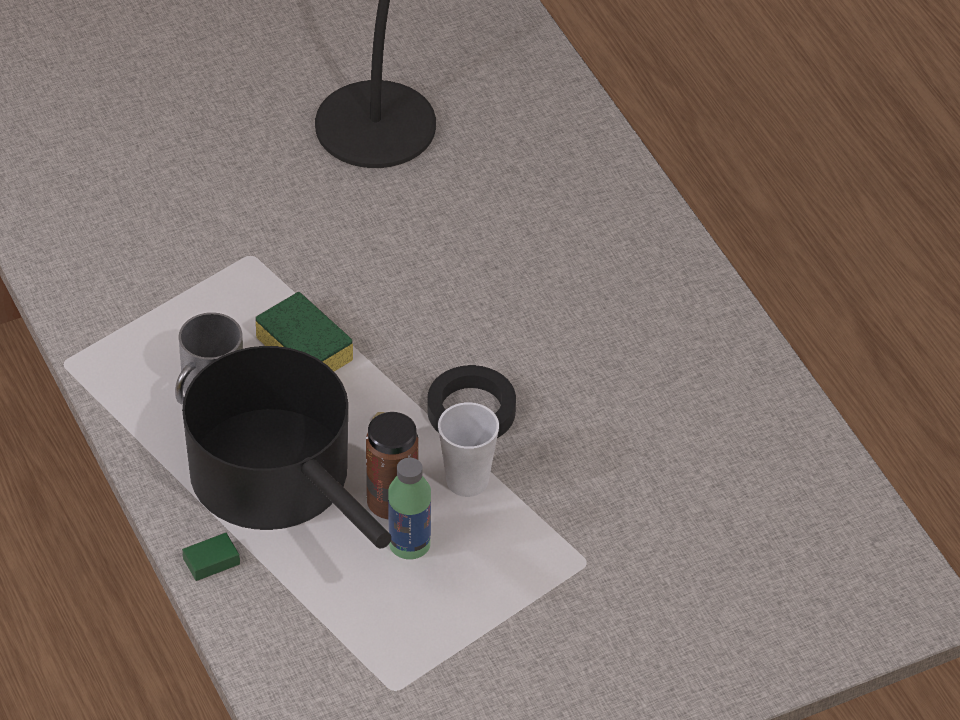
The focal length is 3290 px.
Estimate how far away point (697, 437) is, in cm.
408.8
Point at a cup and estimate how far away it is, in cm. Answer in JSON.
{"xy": [468, 446], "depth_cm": 402.7}
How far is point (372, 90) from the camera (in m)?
4.39
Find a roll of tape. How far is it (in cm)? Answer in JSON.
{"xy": [476, 381], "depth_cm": 412.7}
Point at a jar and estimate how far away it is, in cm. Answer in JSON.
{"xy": [385, 456], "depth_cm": 390.1}
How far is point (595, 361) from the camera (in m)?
4.17
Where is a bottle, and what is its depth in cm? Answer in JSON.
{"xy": [410, 511], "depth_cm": 388.4}
